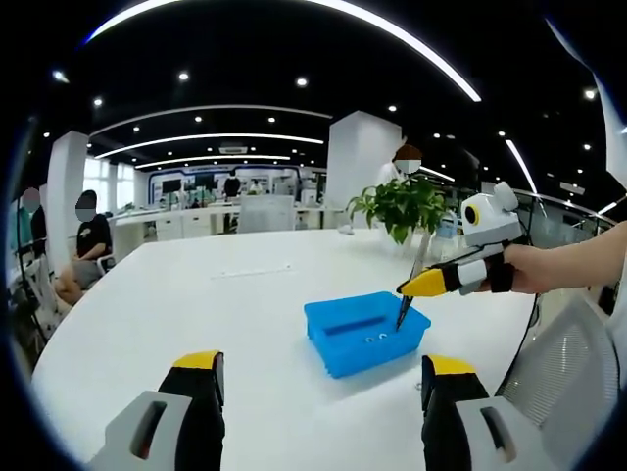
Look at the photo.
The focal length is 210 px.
How much farther off is the plant at (402, 208) than the container at (364, 335)? A rough figure will do.
348 mm
So how far away from us is the spot at (298, 137) in this picture? A rough figure will do.
4308 mm
Measured from the camera, is the spot at (348, 277) farther than the spot at (193, 191)?
No
is the spot at (309, 389) behind the spot at (277, 204) depth-wise
No
